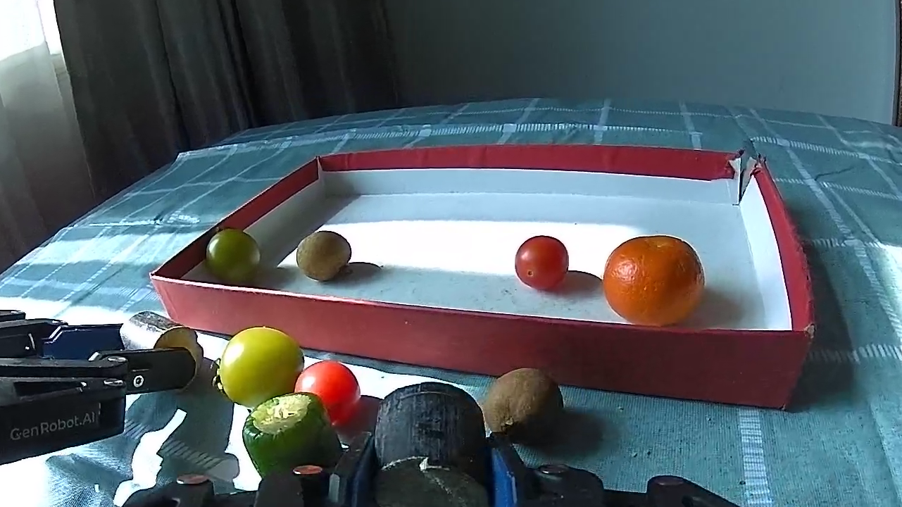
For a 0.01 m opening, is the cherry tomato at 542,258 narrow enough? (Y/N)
N
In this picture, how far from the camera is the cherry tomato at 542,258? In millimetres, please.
243
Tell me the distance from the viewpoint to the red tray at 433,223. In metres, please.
0.332
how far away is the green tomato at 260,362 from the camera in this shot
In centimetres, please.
20.0
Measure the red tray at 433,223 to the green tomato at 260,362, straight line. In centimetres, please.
16.8
